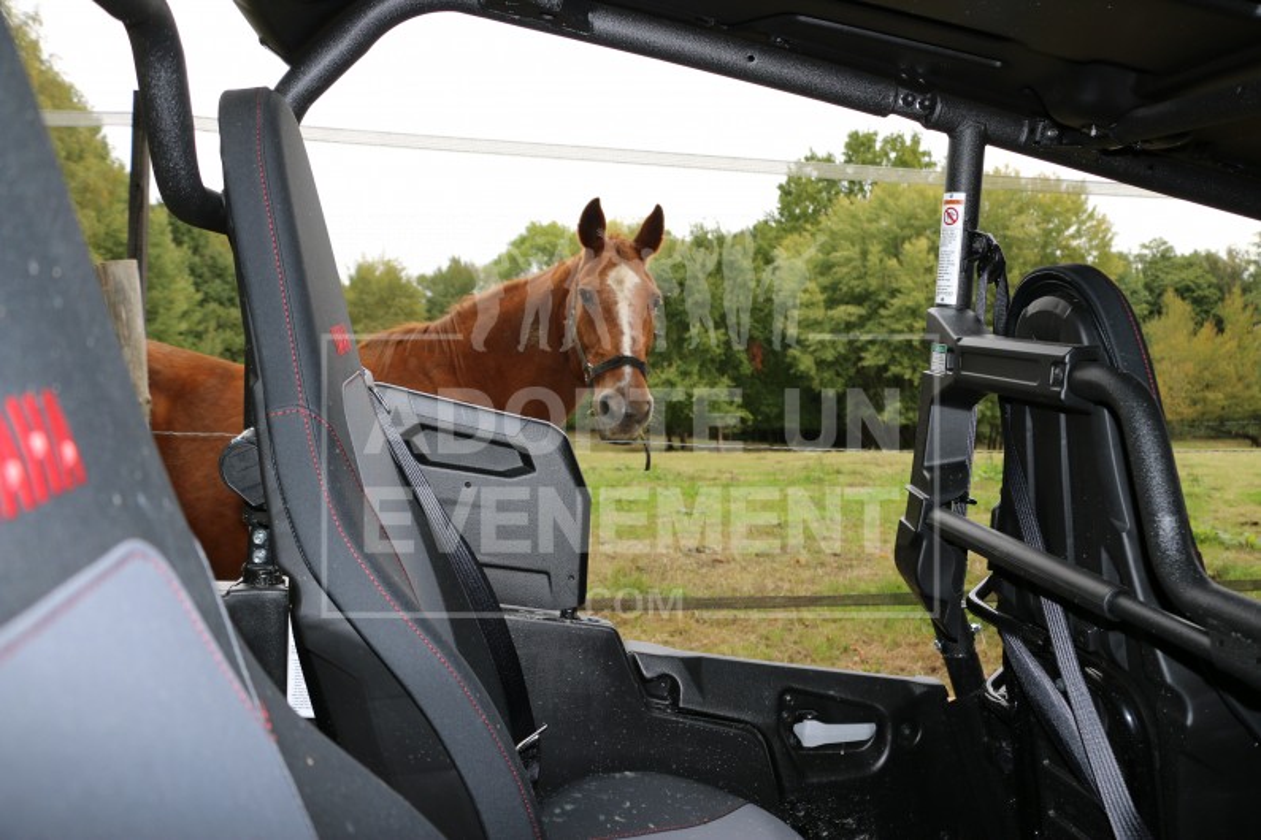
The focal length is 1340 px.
Relative to the camera, the wooden fence post located at 127,320 sits at a depth of 3.51 meters.
In this image, the depth of the chestnut horse located at 444,360 is roughly 3.99 meters.
